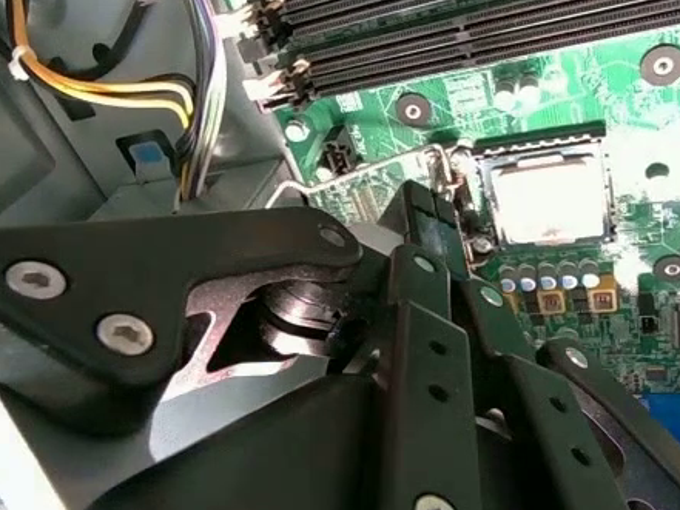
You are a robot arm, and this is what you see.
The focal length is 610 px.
Let me know how far beyond the point at (443, 222) the point at (521, 127) sits along the viewing direction. Give it in inches.
1.6 inches

is the camera less than 17 inches away from the point at (164, 105)
yes

Is the point at (599, 325) or the point at (531, 402) the nearer one?
the point at (531, 402)

Distance of the point at (188, 0) from the lens (inches)?
7.5 inches

The point at (426, 10) is how far from the camera (inches)?
6.9 inches

